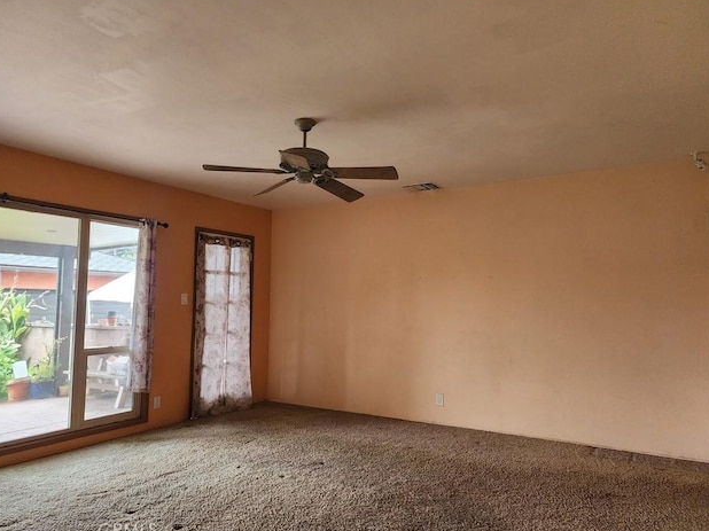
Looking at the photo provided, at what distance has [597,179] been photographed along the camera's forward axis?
4.34m

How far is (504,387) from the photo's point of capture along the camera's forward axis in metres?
4.68

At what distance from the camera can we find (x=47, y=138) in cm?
355

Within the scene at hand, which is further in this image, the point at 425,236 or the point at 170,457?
the point at 425,236

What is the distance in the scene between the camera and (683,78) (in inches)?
100

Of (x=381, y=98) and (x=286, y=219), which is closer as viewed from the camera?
(x=381, y=98)

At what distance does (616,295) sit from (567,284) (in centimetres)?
41

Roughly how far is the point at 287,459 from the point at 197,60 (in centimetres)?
295

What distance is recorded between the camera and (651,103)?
2.88 meters

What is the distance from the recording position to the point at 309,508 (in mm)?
2930

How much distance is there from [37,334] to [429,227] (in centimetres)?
379

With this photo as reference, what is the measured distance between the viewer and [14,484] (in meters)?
3.29

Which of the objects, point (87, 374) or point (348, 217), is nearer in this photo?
point (87, 374)

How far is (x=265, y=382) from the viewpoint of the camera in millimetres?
6223

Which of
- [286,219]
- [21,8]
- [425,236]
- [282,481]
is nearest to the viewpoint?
[21,8]

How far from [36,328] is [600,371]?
4.83 metres

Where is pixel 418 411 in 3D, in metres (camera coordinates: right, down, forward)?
(0.68, 1.56, 5.14)

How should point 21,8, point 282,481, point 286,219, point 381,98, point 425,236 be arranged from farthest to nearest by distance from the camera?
point 286,219
point 425,236
point 282,481
point 381,98
point 21,8

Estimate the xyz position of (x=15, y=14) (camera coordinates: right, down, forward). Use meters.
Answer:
(-1.43, -1.06, 2.03)

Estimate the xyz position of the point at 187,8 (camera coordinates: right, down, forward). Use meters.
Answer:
(-0.69, -1.06, 1.98)

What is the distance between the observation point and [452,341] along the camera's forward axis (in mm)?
4995

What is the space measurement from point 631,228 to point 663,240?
259 mm

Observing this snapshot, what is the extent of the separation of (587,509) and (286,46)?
3.14m
